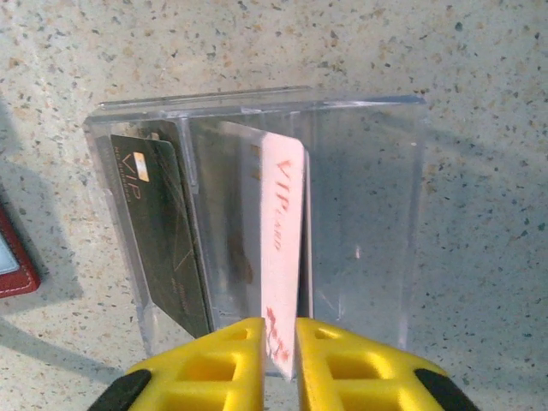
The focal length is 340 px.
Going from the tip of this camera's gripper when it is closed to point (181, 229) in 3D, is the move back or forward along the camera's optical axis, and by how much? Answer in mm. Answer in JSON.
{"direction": "forward", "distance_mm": 26}

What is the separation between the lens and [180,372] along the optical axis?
0.215 ft

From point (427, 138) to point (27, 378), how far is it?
264 millimetres

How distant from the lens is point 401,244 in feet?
0.568

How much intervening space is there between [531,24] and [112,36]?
0.172 m

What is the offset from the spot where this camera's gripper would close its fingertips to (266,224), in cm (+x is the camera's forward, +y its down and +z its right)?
(1.8, -2.9, -0.4)

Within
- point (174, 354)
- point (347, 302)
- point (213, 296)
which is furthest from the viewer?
point (347, 302)

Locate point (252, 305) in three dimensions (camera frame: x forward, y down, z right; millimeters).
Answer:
(131, 38, -9)

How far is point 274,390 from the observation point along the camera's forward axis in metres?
0.210

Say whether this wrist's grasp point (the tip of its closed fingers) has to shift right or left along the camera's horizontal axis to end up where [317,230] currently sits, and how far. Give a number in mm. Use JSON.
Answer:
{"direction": "right", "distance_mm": 20}

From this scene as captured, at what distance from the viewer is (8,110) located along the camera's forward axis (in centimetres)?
14.5

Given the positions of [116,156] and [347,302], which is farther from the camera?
[347,302]

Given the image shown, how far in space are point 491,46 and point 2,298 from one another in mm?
270

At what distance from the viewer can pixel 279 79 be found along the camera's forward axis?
0.143 metres

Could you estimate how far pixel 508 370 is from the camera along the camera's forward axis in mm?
208

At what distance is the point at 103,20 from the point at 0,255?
0.121 meters

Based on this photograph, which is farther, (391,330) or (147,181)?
(391,330)

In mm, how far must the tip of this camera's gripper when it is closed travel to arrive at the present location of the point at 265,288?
27

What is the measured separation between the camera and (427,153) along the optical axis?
0.512ft

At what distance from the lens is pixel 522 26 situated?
13.7 cm

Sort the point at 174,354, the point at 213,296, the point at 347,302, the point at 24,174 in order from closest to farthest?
the point at 174,354 → the point at 213,296 → the point at 24,174 → the point at 347,302

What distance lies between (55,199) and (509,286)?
0.795ft

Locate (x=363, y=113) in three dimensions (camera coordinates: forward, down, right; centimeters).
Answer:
(14.9, -4.2, 3.9)

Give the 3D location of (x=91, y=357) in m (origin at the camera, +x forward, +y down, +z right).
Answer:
(0.197, 0.088, -0.109)

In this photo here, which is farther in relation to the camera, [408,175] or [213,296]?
[408,175]

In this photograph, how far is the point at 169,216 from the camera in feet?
0.403

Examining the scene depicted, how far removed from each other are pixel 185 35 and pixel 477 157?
14.2cm
